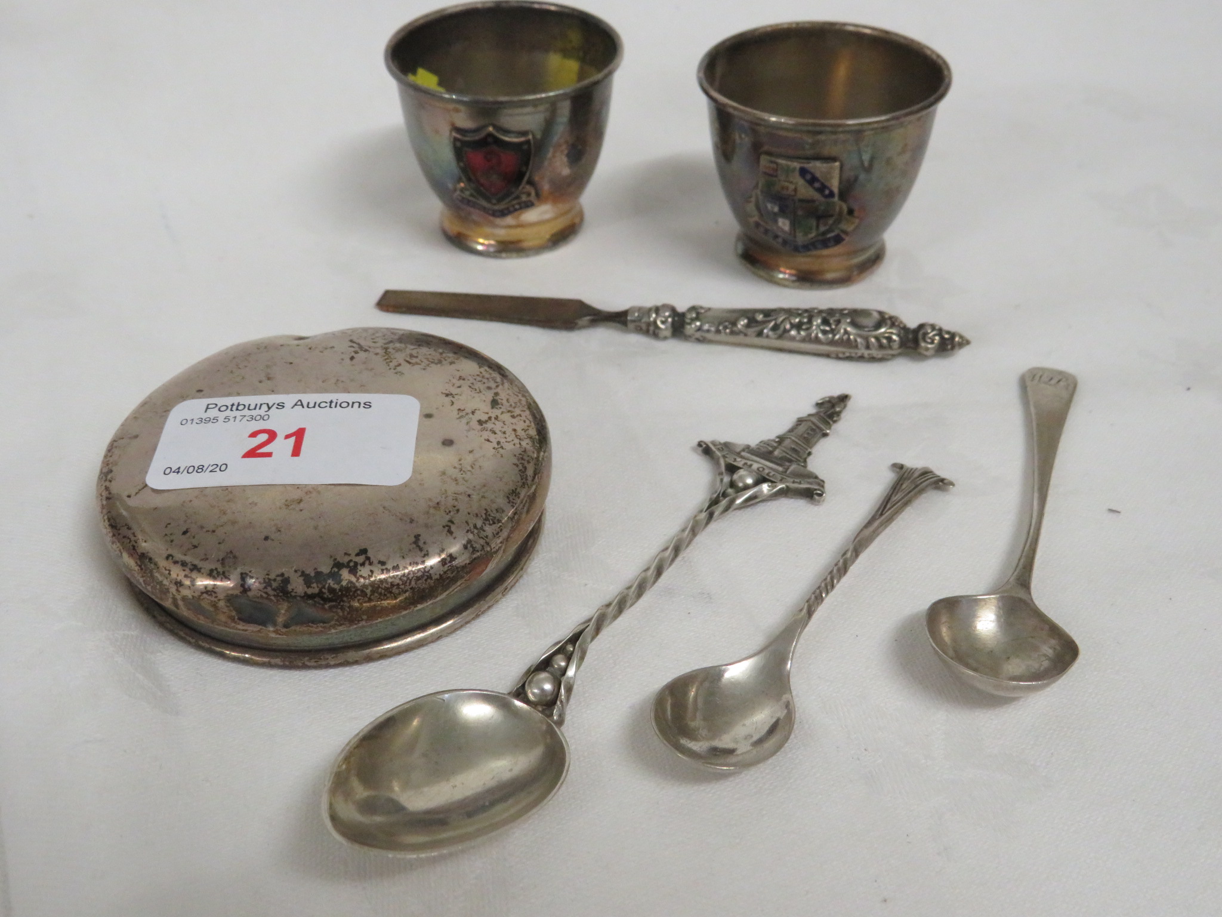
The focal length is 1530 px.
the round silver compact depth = 26 centimeters
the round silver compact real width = 8 centimeters
